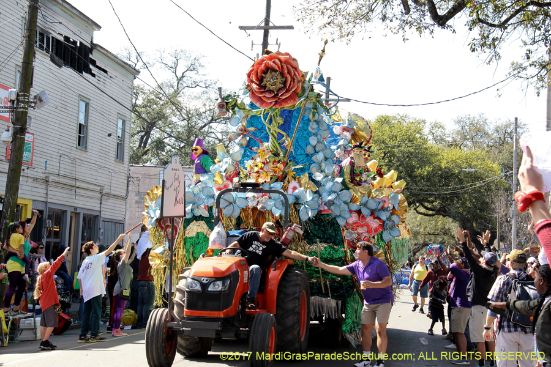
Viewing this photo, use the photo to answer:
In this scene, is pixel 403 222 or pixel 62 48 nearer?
pixel 403 222

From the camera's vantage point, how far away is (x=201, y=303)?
6016 millimetres

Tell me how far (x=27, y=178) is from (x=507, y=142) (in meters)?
46.3

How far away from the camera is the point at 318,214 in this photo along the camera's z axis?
8.62 metres

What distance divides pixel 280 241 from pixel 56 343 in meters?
4.84

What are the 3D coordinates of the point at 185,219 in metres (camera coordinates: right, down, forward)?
(-1.47, 0.59, 8.67)

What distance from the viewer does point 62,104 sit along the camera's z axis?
17484mm

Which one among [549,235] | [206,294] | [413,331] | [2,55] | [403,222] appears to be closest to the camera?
[549,235]

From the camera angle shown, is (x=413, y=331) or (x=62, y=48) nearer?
(x=413, y=331)

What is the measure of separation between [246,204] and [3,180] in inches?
371

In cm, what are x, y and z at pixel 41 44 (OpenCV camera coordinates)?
(-715, -425, 1625)

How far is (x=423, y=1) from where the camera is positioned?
1209cm

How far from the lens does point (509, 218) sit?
37781 mm

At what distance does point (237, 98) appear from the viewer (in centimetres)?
952

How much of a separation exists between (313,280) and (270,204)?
1408mm

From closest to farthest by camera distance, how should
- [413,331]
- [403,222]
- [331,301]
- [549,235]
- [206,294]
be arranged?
[549,235], [206,294], [331,301], [403,222], [413,331]

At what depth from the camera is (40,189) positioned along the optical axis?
1628cm

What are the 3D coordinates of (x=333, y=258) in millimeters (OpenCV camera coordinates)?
(903, 1170, 8281)

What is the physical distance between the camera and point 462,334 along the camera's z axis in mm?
8148

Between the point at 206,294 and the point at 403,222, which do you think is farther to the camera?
the point at 403,222

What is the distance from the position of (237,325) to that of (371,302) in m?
2.04

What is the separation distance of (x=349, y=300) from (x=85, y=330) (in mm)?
4658

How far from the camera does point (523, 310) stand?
14.8ft
